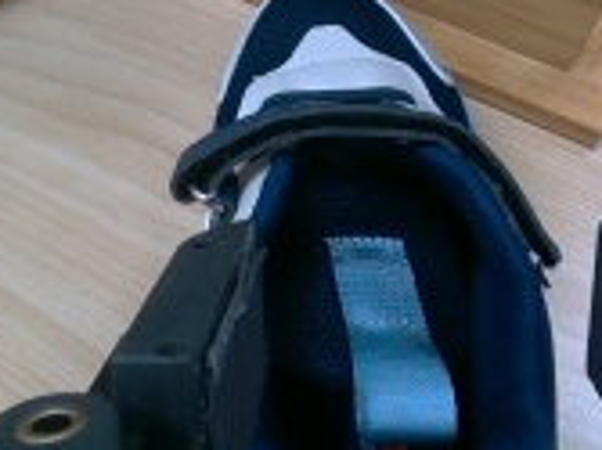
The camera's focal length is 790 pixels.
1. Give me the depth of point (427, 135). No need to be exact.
0.16 meters
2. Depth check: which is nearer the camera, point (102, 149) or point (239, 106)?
point (239, 106)
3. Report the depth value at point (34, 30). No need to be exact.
0.32 meters
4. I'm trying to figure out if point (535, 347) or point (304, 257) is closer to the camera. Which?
point (535, 347)
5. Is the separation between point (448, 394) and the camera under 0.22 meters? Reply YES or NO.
YES
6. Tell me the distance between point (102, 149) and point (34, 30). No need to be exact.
0.07 meters
